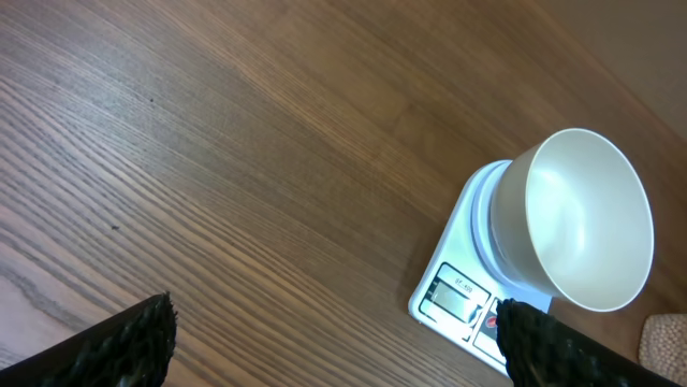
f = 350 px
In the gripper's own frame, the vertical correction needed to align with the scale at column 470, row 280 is 16.1 centimetres down.
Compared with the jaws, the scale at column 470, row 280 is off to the right.
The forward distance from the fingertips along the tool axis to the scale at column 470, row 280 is 20.7 centimetres.
